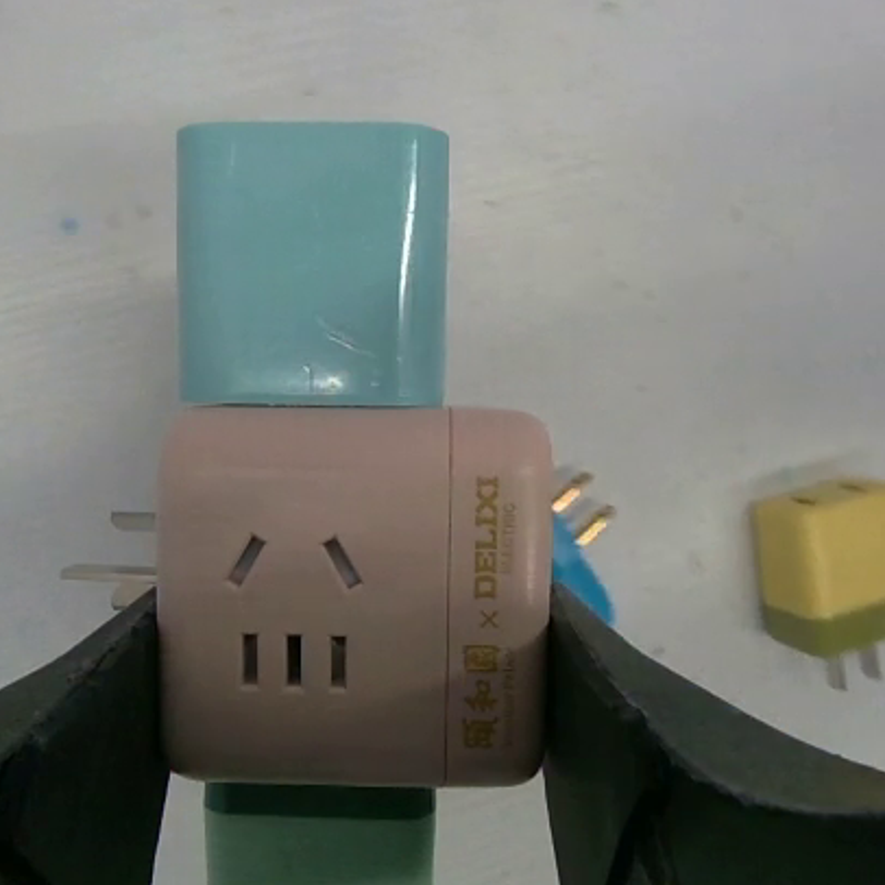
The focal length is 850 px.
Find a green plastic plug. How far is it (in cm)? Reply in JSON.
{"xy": [314, 881], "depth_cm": 14.2}
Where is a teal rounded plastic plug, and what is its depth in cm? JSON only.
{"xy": [312, 258], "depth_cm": 12.5}
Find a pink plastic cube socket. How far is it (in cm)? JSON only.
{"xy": [343, 578], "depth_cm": 11.8}
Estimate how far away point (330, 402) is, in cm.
12.6
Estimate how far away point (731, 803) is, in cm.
6.1
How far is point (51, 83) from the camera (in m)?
0.203
